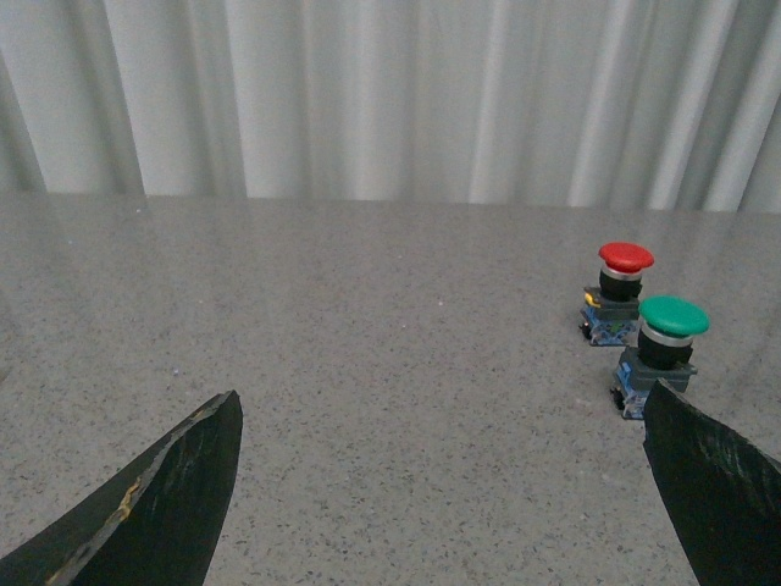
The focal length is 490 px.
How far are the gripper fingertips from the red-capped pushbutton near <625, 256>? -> approximately 30.2 centimeters
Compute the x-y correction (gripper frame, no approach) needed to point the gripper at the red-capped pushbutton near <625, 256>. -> right 16.2 centimeters; down 7.9 centimeters
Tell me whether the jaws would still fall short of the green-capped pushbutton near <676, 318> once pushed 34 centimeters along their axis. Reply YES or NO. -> NO
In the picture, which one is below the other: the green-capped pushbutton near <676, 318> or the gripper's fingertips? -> the gripper's fingertips
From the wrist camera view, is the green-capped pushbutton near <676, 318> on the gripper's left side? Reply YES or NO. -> NO
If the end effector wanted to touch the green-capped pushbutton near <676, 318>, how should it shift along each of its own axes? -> right 15.6 centimeters; down 7.9 centimeters; forward 15.8 centimeters
